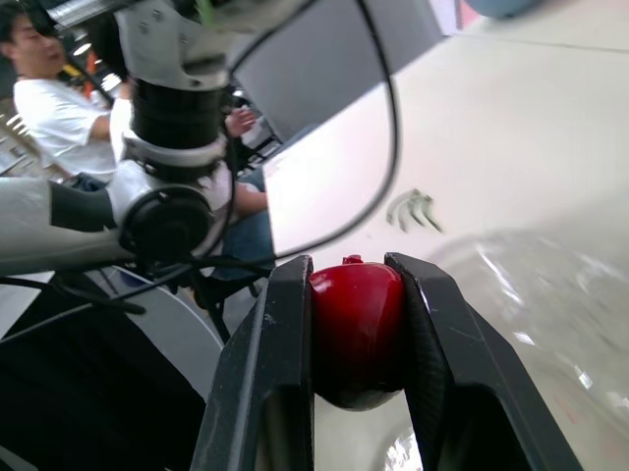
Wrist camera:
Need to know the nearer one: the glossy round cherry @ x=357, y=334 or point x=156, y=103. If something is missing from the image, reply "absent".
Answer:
the glossy round cherry @ x=357, y=334
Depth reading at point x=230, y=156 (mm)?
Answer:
approximately 295 millimeters
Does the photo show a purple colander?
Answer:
no
